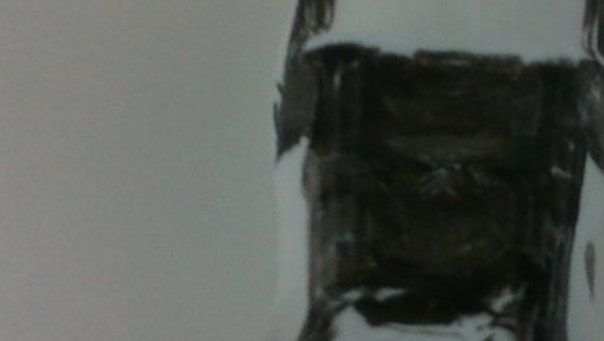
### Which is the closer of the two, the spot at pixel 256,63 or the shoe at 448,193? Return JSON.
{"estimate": "shoe at 448,193"}

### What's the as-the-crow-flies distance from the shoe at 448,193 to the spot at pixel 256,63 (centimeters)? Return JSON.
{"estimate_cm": 8.3}

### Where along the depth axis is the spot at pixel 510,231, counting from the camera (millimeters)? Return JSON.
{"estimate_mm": 107}

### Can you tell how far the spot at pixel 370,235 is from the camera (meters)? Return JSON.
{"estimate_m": 0.109}

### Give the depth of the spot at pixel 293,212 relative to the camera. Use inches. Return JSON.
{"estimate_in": 4.7}

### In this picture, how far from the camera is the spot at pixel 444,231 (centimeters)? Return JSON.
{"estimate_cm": 10.8}

